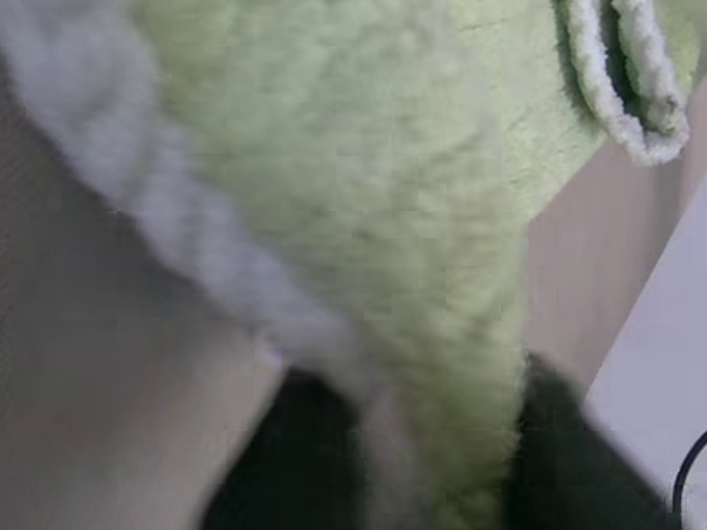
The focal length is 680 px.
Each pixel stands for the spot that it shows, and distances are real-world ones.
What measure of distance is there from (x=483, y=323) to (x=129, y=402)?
2.49 inches

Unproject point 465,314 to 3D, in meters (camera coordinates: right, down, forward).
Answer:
(0.011, 0.005, 0.064)

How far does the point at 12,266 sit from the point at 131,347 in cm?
2.4

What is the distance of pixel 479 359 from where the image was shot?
0.065 metres

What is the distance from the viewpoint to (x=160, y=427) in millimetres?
110

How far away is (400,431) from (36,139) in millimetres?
57

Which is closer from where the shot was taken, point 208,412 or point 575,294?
point 208,412

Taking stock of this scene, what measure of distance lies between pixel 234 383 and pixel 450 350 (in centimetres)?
6.9

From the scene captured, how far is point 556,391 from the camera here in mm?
72

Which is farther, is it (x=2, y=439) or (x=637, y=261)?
(x=637, y=261)

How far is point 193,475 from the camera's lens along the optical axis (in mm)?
118

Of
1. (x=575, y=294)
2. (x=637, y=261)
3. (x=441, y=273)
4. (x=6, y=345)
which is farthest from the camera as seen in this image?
(x=637, y=261)

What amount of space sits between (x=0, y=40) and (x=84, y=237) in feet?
0.090

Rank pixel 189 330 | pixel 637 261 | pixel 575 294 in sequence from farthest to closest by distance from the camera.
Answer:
pixel 637 261
pixel 575 294
pixel 189 330

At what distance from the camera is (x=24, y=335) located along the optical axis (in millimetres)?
87

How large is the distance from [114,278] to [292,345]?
37mm

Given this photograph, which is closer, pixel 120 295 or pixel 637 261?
pixel 120 295

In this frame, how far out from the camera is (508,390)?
0.218ft

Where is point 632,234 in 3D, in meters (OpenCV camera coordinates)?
(0.141, -0.015, 0.345)

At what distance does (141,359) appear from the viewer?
4.12 inches

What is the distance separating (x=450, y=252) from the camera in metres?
0.064

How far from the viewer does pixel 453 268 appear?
6.4 centimetres

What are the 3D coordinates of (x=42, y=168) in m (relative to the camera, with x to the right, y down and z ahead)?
(-0.039, -0.012, 0.085)
